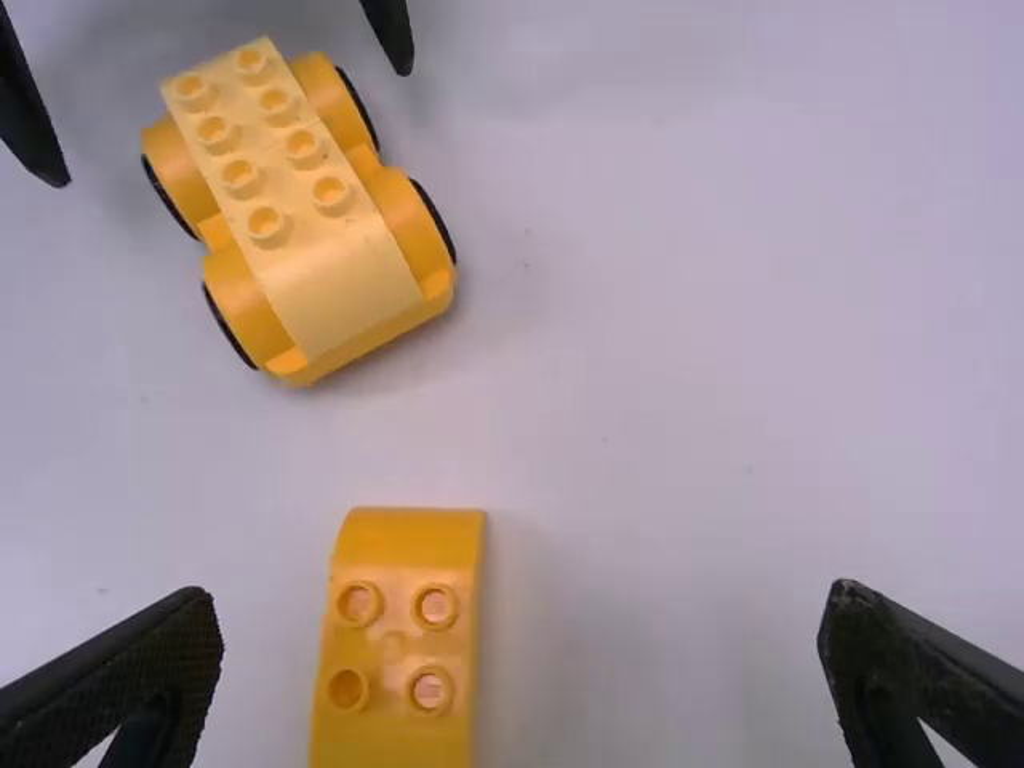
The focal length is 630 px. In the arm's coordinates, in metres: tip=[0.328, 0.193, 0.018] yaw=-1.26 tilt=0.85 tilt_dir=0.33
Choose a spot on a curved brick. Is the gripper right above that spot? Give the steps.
Curved brick: pixel (402, 642)
Where the gripper would land: (524, 633)
Error right in the image ≈ -0.024 m
Error up in the image ≈ -0.003 m
Image right, in the arm's axes = (cos(yaw), sin(yaw)) = (cos(-1.26), sin(-1.26)) = (0.306, -0.952)
Image up, in the arm's axes = (-sin(yaw), cos(yaw)) = (0.952, 0.306)
Move = error right · image right + error up · image up = -0.024 · (0.306, -0.952) + (-0.003) · (0.952, 0.306) = (-0.010, 0.022) m
Goal = tip + move = (0.328, 0.193) + (-0.010, 0.022) = (0.318, 0.215) m
Distance to move = √((-0.010)² + 0.022²) = 0.024 m
Lined up (within 0.02 m)? 0.024 ≥ 0.02, so no
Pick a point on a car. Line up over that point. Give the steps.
Car: pixel (296, 216)
Where the gripper would land: (524, 633)
Error right in the image ≈ -0.050 m
Error up in the image ≈ 0.089 m
Image right, in the arm's axes = (cos(yaw), sin(yaw)) = (cos(-1.26), sin(-1.26)) = (0.306, -0.952)
Image up, in the arm's axes = (-sin(yaw), cos(yaw)) = (0.952, 0.306)
Move = error right · image right + error up · image up = -0.050 · (0.306, -0.952) + 0.089 · (0.952, 0.306) = (0.069, 0.075) m
Goal = tip + move = (0.328, 0.193) + (0.069, 0.075) = (0.397, 0.268) m
Distance to move = √(0.069² + 0.075²) = 0.102 m
Lined up to begin with (within 0.02 m)? 0.102 ≥ 0.02, so no
